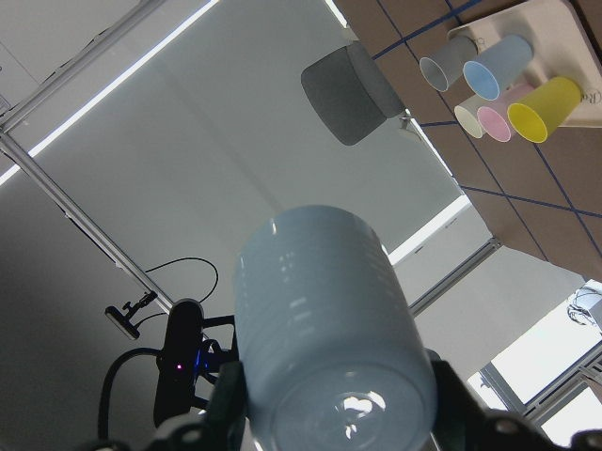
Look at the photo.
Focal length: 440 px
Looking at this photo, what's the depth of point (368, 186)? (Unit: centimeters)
It's 256.5 cm away.
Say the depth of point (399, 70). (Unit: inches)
I'd estimate 45.5 in.
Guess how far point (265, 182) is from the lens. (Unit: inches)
Roughly 97.6 in from the viewpoint.
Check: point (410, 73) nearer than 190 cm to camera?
yes
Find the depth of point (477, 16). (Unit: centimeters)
I'd estimate 74.2 cm.
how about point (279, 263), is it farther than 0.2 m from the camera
no
